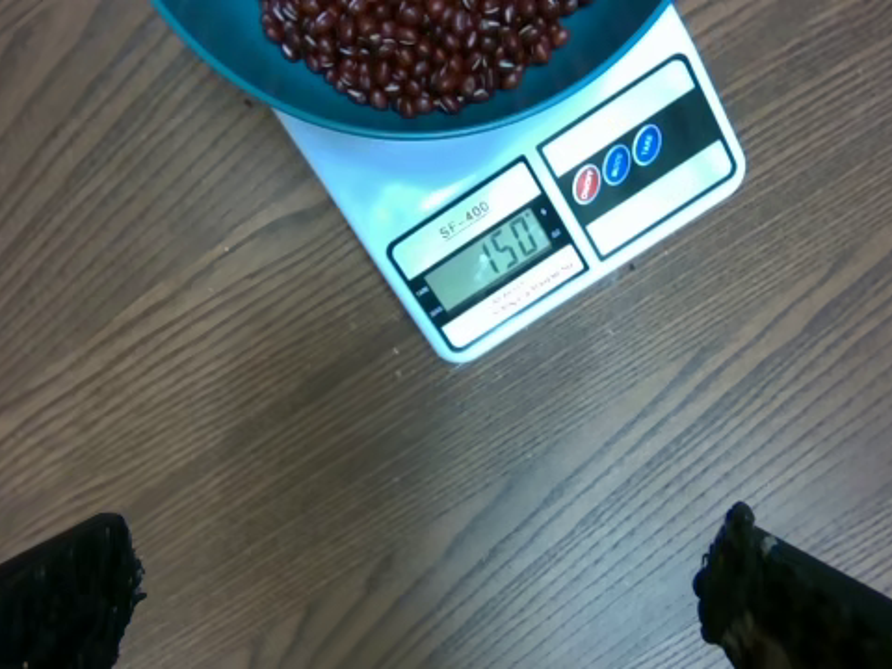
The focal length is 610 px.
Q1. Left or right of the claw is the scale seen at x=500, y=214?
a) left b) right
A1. b) right

